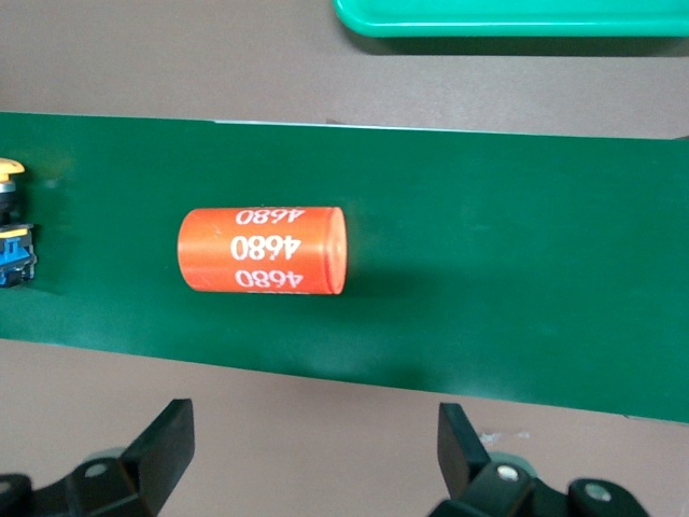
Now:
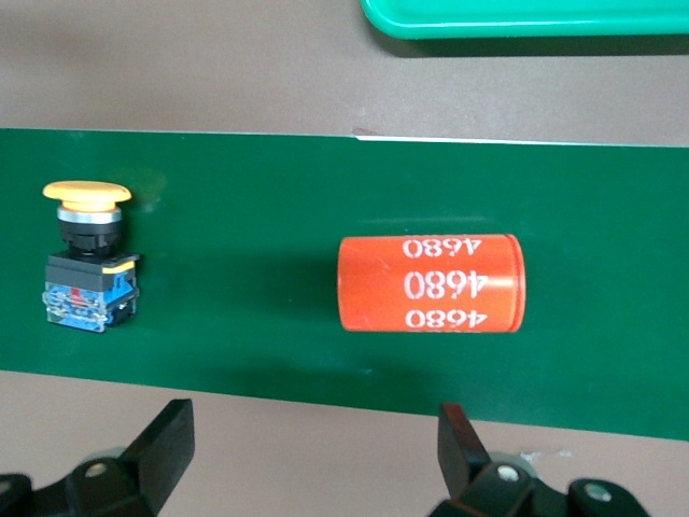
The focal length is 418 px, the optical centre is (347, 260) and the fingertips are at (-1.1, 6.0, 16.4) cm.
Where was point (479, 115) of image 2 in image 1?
[445, 110]
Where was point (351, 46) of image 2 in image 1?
[326, 44]
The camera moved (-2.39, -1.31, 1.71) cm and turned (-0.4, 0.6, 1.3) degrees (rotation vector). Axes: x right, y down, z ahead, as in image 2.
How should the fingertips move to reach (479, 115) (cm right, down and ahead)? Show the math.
In image 1: (445, 110)
Lens distortion: small
Corrected for the turn = (445, 110) rotated by (0.4, -0.6, -1.3) degrees = (437, 105)
Parallax in x = 437 - 479 = -42 px
Pixels from centre = 437 - 347 = 90 px
Depth = (focal length * move right - pixels from centre * move ahead) / parallax = (418 * (-2.39) - 90 * 1.71) / (-42) = (-999.02 - 153.9) / (-42) = -1152.92 / (-42) = 27.5 cm
Right of the camera = (x - centre x) * depth / focal length = (479 - 347) * 27.5 / 418 = 8.7 cm
Down from the camera = (y - centre y) * depth / focal length = (115 - 260) * 27.5 / 418 = -9.5 cm
From the fingertips = (right, down, depth) - fingertips = (8.7, -9.5, 27.5) - (-1.1, 6.0, 16.4) = (9.8, -15.5, 11.1) cm
Between the fingers? no
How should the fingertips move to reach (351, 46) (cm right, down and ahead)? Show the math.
In image 1: (326, 44)
Lens distortion: small
Corrected for the turn = (326, 44) rotated by (0.4, -0.6, -1.3) degrees = (317, 41)
Parallax in x = 317 - 351 = -34 px
Pixels from centre = 317 - 347 = -30 px
Depth = (focal length * move right - pixels from centre * move ahead) / parallax = (418 * (-2.39) - (-30) * 1.71) / (-34) = (-999.02 - (-51.3)) / (-34) = -947.72 / (-34) = 27.9 cm
Right of the camera = (x - centre x) * depth / focal length = (351 - 347) * 27.9 / 418 = 0.3 cm
Down from the camera = (y - centre y) * depth / focal length = (46 - 260) * 27.9 / 418 = -14.3 cm
From the fingertips = (right, down, depth) - fingertips = (0.3, -14.3, 27.9) - (-1.1, 6.0, 16.4) = (1.4, -20.3, 11.5) cm
Between the fingers? no
